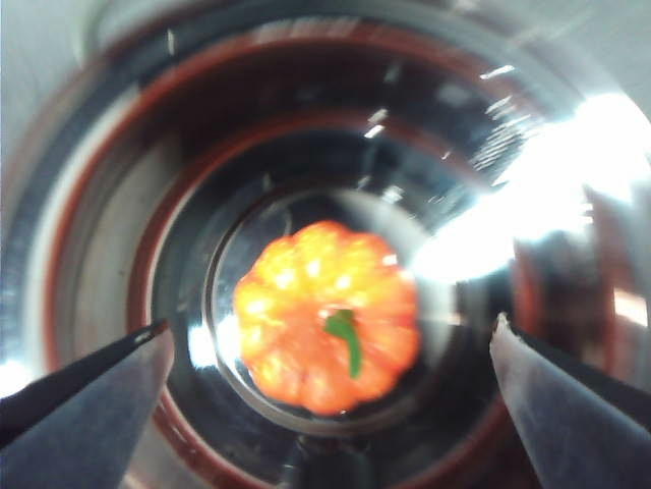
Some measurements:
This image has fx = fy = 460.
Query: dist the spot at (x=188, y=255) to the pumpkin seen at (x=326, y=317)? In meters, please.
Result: Looks like 0.085 m.
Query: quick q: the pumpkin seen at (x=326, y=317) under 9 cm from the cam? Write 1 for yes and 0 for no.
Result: 0
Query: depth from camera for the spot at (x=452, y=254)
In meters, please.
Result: Somewhere near 0.247 m.
